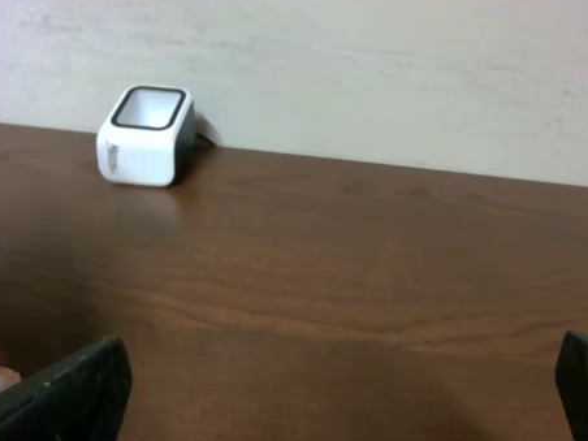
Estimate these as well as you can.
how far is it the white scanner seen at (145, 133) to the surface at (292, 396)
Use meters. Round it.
0.33 meters.
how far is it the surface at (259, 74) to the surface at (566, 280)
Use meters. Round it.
0.43 meters.
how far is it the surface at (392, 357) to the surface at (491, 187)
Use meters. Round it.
0.33 meters.
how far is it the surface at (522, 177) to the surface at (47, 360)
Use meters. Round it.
0.57 meters.
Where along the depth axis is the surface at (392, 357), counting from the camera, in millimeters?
296 millimeters.
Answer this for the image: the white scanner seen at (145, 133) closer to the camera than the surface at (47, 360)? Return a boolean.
False
